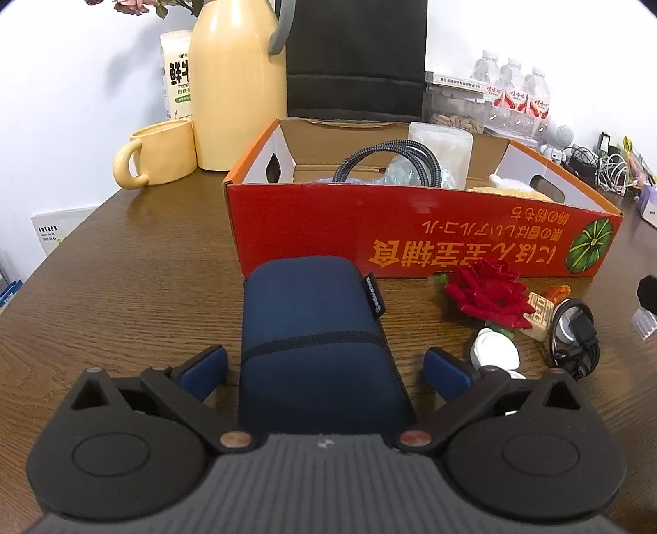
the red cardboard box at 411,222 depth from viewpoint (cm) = 17.7
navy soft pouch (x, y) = 316,341
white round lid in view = YES
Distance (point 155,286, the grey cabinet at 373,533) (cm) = not visible
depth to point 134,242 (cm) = 25.2
